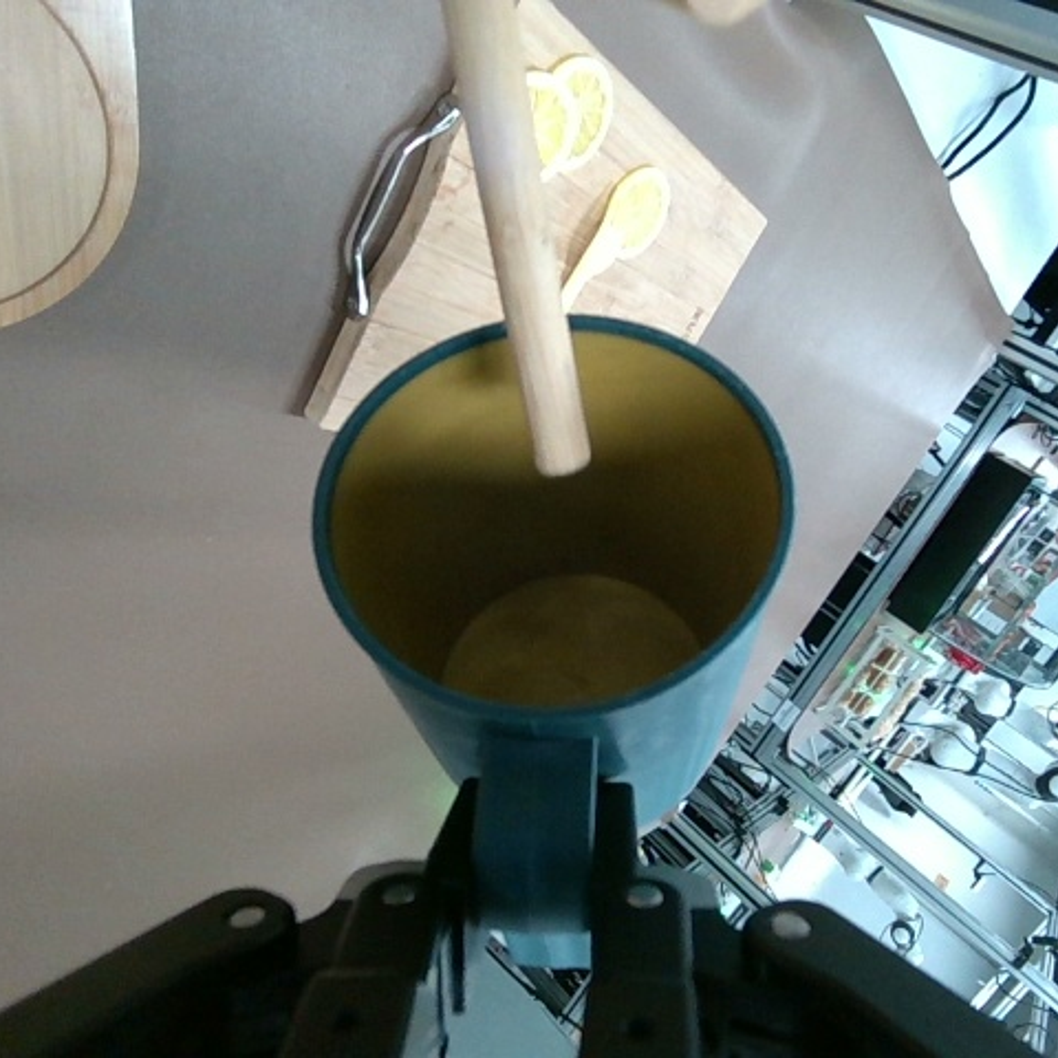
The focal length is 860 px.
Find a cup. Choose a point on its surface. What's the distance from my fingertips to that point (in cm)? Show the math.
Where the fingertips would meet: at (543, 861), depth ~ 16.4 cm
Cup: at (558, 627), depth ~ 20.7 cm
Forward = object depth - fingertip depth = 20.7 - 16.4 = 4.3 cm
Right of the fingertips ~ 0.1 cm
Down from the fingertips ~ -4.1 cm
Total distance = sqrt(forward**2 + right**2 + down**2) = sqrt(4.3**2 + 0.1**2 + (-4.1)**2) = 5.9 cm
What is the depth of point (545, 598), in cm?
21.3
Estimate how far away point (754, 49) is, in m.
0.554
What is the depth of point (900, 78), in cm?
72.0
